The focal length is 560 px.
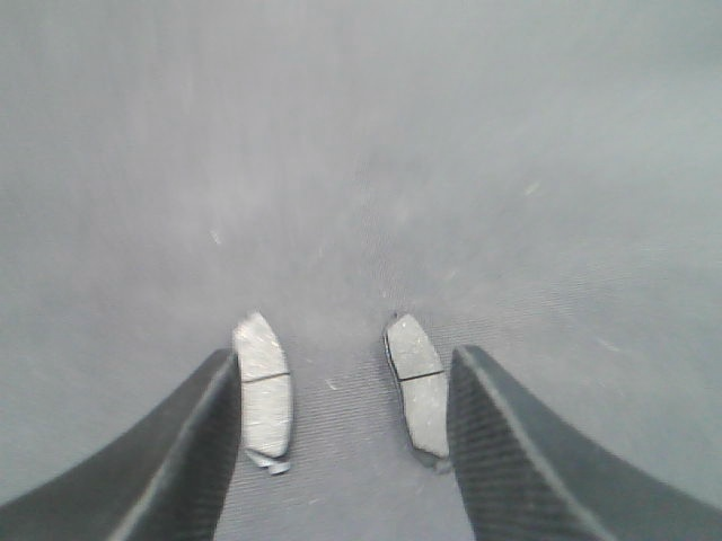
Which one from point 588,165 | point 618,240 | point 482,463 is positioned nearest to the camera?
point 482,463

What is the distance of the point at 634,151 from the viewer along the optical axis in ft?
1.70

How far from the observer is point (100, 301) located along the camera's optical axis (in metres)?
0.42

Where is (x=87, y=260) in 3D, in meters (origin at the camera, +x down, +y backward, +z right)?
(0.012, -0.443, -0.203)

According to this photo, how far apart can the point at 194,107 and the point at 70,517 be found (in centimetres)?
51.2

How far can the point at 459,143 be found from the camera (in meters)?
0.52

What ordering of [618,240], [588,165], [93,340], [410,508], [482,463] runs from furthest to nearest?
1. [588,165]
2. [618,240]
3. [93,340]
4. [410,508]
5. [482,463]

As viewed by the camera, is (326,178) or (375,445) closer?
(375,445)

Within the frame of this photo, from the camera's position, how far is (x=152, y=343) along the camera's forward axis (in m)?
0.41

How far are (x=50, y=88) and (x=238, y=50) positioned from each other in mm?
188

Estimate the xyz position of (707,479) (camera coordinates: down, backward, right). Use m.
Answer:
(0.151, -0.361, 0.234)

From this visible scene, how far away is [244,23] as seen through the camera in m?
0.62

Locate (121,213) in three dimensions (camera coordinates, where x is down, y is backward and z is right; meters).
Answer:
(-0.027, -0.470, -0.187)

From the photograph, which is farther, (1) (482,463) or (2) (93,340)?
(2) (93,340)

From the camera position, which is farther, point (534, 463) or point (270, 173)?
point (270, 173)

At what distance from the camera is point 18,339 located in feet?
1.33

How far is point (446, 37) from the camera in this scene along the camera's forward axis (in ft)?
2.00

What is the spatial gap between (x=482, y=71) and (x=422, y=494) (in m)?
0.42

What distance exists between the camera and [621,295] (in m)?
0.43

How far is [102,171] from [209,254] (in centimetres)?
13.5

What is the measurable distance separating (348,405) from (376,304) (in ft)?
0.26

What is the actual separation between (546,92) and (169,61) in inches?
15.15

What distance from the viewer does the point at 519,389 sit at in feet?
0.34
